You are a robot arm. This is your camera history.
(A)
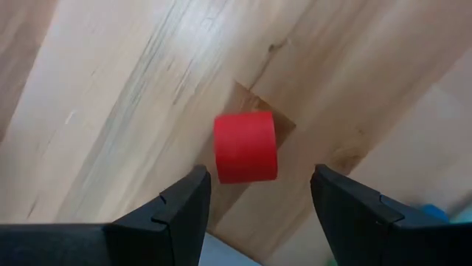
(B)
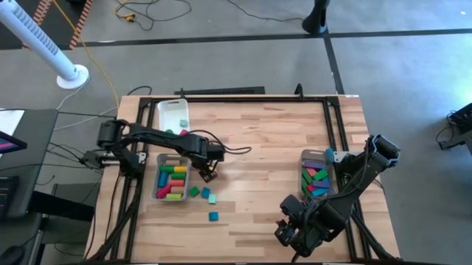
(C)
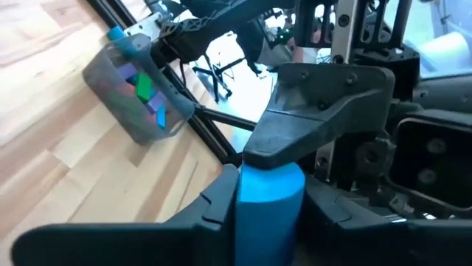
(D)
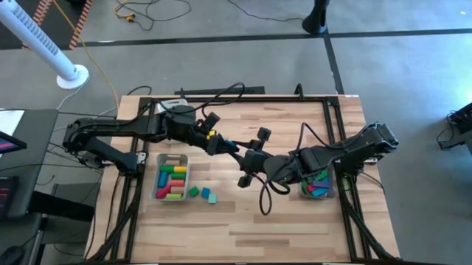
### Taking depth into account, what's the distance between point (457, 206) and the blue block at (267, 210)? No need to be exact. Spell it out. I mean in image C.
thirteen centimetres

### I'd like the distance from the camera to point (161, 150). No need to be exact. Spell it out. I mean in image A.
fourteen centimetres

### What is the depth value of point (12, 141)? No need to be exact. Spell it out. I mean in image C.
thirty-one centimetres

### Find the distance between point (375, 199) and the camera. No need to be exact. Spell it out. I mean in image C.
fifteen centimetres

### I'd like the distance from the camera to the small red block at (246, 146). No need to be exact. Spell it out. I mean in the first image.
eleven centimetres

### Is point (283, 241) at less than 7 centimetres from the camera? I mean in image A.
no

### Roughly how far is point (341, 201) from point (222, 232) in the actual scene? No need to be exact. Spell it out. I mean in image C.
four centimetres

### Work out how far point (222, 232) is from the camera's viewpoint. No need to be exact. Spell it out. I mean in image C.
six centimetres

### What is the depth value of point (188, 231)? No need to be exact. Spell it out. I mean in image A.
seven centimetres

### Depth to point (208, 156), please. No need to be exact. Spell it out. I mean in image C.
sixty-nine centimetres

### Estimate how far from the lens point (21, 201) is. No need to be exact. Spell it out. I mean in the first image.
fifteen centimetres

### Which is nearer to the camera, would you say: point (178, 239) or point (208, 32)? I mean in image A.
point (178, 239)

